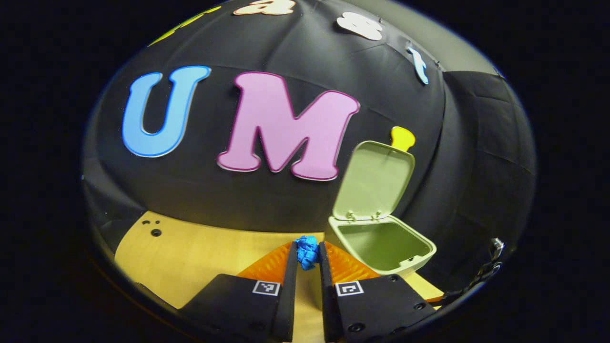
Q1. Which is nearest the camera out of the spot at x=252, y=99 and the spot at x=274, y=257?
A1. spot at x=274, y=257

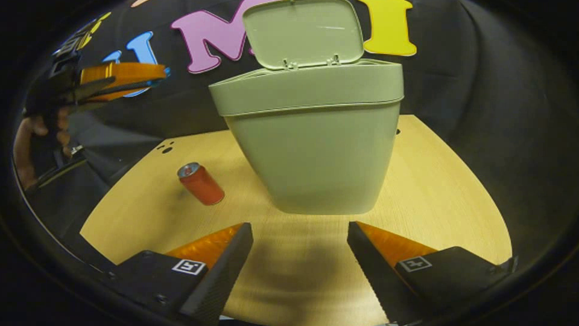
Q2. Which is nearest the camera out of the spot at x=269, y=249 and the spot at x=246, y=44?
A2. spot at x=269, y=249

